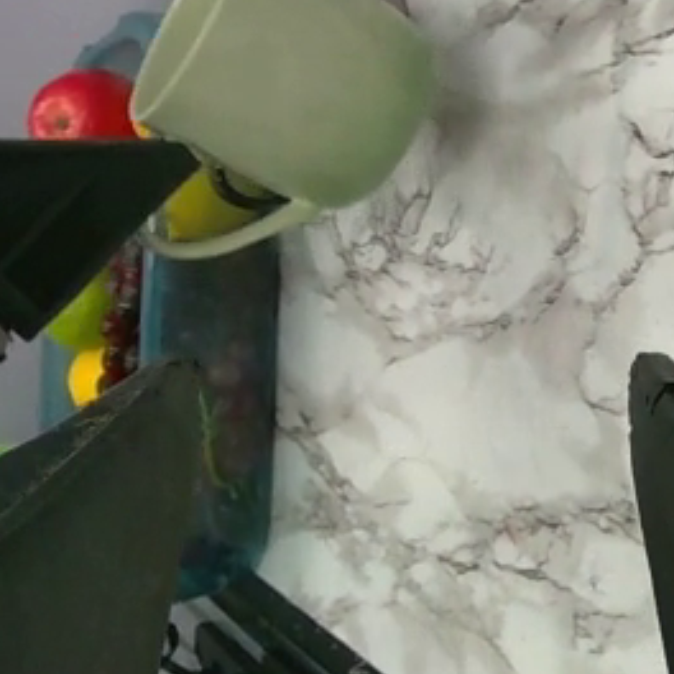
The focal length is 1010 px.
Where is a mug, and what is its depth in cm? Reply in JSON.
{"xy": [297, 82], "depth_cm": 35.2}
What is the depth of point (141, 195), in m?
0.350
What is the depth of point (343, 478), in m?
0.506
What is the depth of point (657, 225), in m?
0.332
